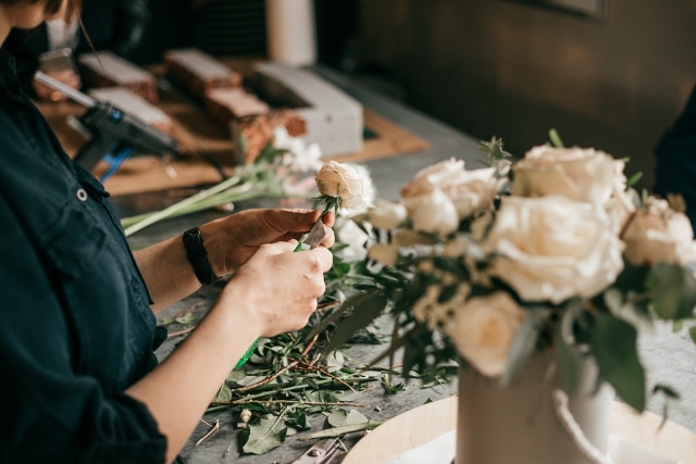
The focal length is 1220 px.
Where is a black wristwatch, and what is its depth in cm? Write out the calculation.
Pixel: (198, 255)
Opposite edges: (188, 229), (209, 283)
Apparent size = √((209 - 188)² + (283 - 229)²) = 58 px
Actual size ≈ 6.1 cm
Depth = focal length · actual size / apparent size = 1220 · 6.1 / 58 = 128.3 cm
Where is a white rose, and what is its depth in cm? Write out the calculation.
Pixel: (554, 248)
Opposite edges: (486, 237), (622, 260)
Apparent size = √((622 - 486)² + (260 - 237)²) = 138 px
Actual size ≈ 10.0 cm
Depth = focal length · actual size / apparent size = 1220 · 10.0 / 138 = 88.4 cm
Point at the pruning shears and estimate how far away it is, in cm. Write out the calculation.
Pixel: (301, 246)
Opposite edges: (238, 367), (321, 217)
Apparent size = √((321 - 238)² + (367 - 217)²) = 171 px
Actual size ≈ 17.3 cm
Depth = focal length · actual size / apparent size = 1220 · 17.3 / 171 = 123.4 cm
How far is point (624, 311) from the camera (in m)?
0.898
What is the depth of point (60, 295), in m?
1.004
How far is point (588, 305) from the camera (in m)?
0.911
